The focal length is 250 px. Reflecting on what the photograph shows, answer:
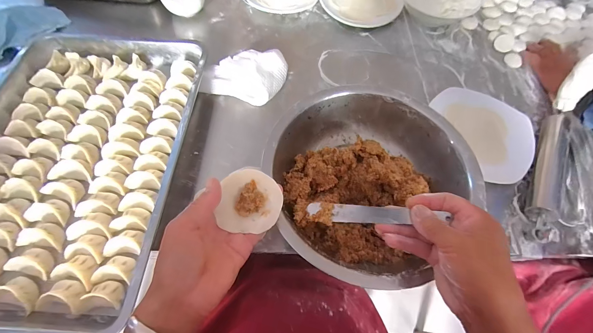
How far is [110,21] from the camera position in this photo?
0.605 metres

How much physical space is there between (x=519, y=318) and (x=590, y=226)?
358 millimetres

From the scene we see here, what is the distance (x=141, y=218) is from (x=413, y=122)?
1.430 feet

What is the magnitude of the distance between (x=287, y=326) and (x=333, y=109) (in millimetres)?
324

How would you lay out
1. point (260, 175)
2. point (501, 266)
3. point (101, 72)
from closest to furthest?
point (501, 266)
point (260, 175)
point (101, 72)

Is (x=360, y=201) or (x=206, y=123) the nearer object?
(x=360, y=201)

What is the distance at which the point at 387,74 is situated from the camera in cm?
53.1

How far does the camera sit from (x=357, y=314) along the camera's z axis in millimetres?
396

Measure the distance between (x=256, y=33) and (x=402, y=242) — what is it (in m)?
0.536

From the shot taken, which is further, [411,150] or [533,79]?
[533,79]

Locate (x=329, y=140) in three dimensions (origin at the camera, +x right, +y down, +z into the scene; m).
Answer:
(0.058, -0.046, 0.440)

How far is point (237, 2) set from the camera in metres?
0.627

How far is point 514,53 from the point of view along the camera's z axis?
55.9cm

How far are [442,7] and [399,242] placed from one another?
0.559 meters

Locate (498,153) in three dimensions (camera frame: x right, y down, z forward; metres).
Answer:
(0.345, -0.022, 0.430)

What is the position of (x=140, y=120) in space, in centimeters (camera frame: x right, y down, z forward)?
(-27.5, -8.2, 44.5)

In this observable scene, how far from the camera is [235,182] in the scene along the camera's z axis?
283 millimetres

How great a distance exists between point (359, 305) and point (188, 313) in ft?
1.014

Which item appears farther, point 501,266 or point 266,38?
point 266,38

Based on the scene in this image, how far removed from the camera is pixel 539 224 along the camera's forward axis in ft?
1.202

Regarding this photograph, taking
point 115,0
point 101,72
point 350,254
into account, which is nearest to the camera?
point 350,254

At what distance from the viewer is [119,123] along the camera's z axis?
0.439 meters

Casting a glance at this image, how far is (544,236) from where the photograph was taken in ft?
1.139
